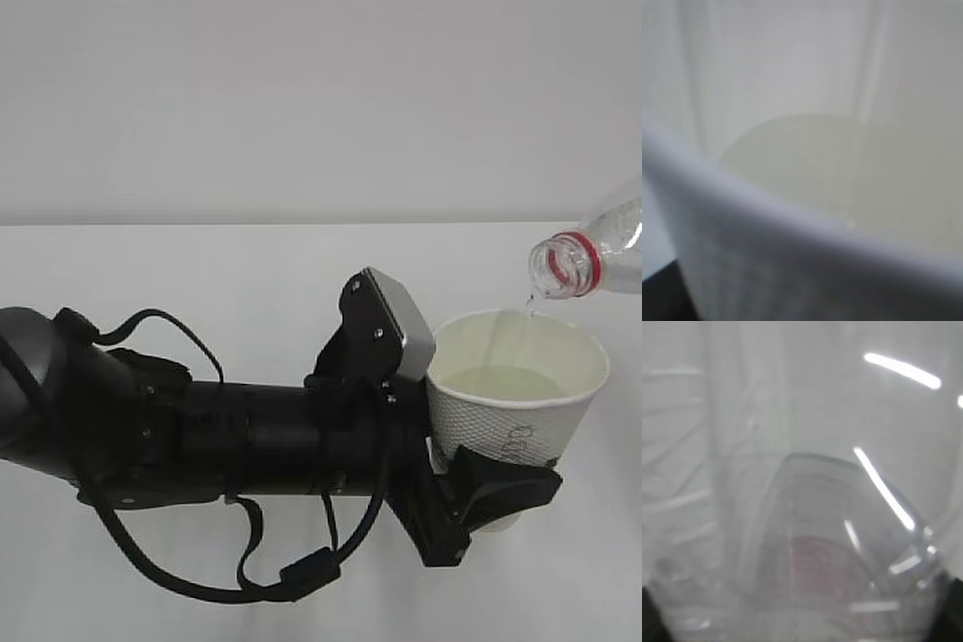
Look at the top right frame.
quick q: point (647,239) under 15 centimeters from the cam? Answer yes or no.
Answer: no
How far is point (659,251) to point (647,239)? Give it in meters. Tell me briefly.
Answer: Point (659,251) and point (647,239) sit about 0.013 meters from each other.
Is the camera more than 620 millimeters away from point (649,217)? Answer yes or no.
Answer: no
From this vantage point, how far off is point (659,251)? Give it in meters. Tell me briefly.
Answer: Measured from the camera, point (659,251) is 0.229 meters away.
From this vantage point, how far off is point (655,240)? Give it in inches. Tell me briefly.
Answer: The camera is separated from point (655,240) by 9.3 inches.
